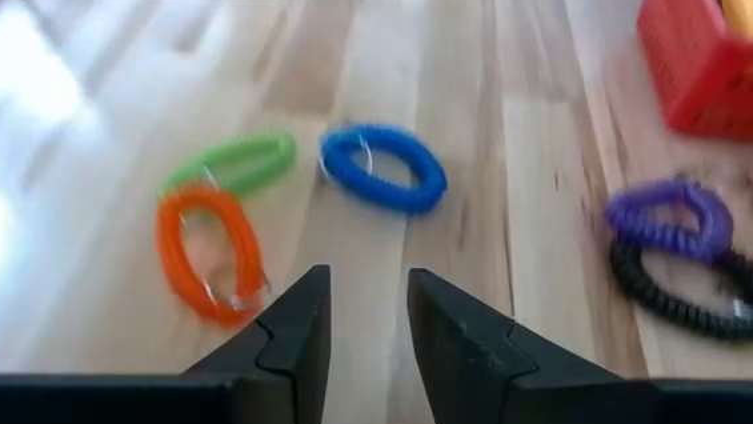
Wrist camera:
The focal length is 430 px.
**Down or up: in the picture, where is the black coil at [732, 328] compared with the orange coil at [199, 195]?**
down

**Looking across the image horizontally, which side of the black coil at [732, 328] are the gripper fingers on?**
left

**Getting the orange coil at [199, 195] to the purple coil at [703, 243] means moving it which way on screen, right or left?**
right

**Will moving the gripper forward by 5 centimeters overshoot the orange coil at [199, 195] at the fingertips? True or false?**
false

